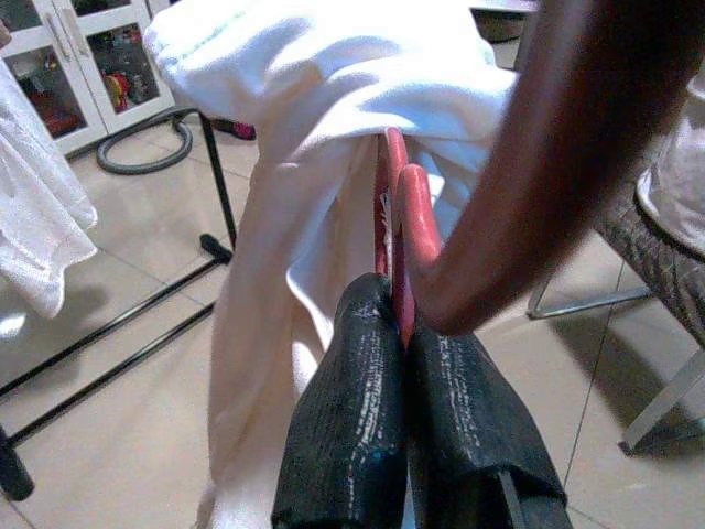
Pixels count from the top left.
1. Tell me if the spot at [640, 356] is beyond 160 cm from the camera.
No.
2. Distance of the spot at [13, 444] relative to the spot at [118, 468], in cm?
Looks like 22.4 cm.
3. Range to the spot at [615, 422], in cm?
The spot at [615, 422] sits about 92.4 cm away.
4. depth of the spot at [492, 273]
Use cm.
About 6.1 cm.
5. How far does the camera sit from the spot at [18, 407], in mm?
I'd estimate 910 mm.
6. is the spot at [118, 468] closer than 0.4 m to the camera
No.
